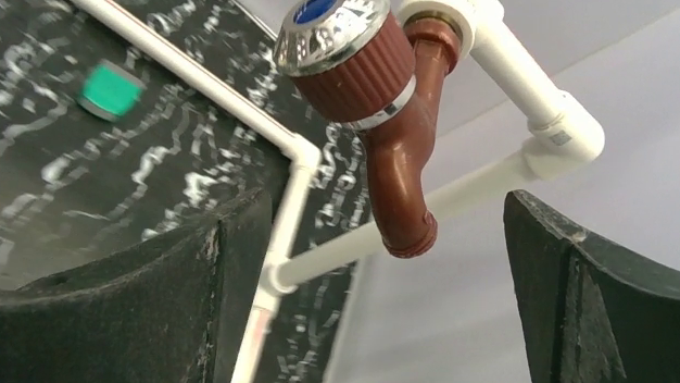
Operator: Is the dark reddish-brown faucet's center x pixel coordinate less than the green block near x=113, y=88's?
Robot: No.
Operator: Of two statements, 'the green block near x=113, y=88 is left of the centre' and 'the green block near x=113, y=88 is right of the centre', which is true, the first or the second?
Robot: The first.
